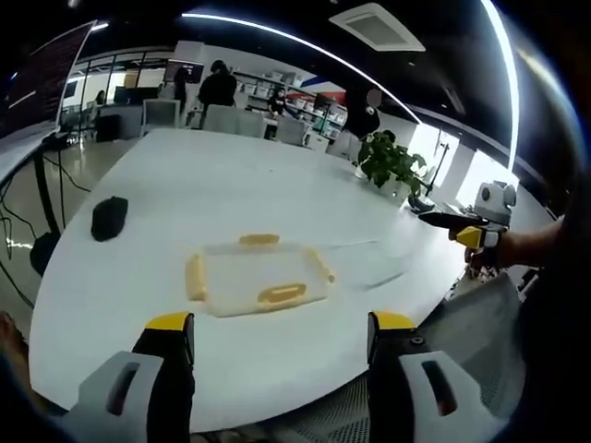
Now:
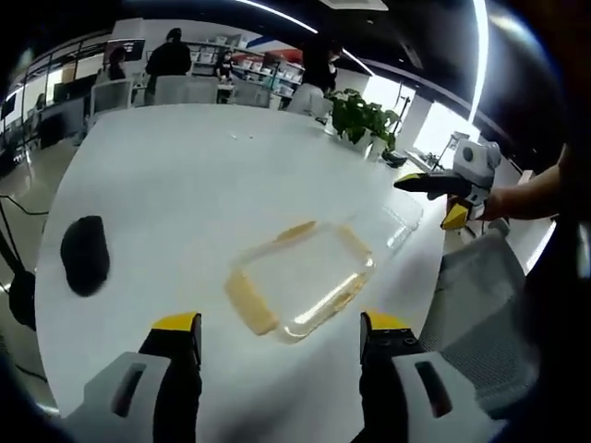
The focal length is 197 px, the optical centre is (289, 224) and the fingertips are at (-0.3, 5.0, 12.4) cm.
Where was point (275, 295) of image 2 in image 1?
[218, 280]
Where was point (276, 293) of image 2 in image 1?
[219, 279]
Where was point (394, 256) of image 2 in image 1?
[365, 291]
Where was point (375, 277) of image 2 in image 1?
[327, 301]
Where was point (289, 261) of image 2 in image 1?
[244, 263]
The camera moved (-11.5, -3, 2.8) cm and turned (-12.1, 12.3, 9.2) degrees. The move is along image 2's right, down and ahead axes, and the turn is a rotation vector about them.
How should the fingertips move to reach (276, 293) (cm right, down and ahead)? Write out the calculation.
In image 1: (219, 279)
Lens distortion: small
Corrected for the turn = (219, 279) rotated by (12.1, -12.3, -9.2) degrees = (178, 254)
Parallax in x = 178 - 276 = -98 px
Pixels from centre = 178 - 289 = -111 px
Depth = (focal length · move right - pixels from centre · move ahead) / parallax = (197 · (-11.5) - (-111) · 2.8) / (-98) = (-2265.5 - (-310.8)) / (-98) = -1954.7 / (-98) = 19.9 cm
Right of the camera ≈ -1.4 cm
Down from the camera ≈ 7.3 cm
Offset = (right, down, depth) - fingertips = (-1.4, 7.3, 19.9) - (-0.3, 5.0, 12.4) = (-1.1, 2.3, 7.5) cm
Between the fingers? no
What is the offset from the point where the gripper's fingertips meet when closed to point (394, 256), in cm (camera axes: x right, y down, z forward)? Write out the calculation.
In image 1: (365, 291)
Lens distortion: too large to triangulate
Depth ≈ 30.6 cm
Right of the camera ≈ 18.5 cm
Down from the camera ≈ 5.6 cm
Offset = (right, down, depth) - fingertips = (18.5, 5.6, 30.6) - (-0.3, 5.0, 12.4) = (18.8, 0.6, 18.2) cm
Between the fingers? no
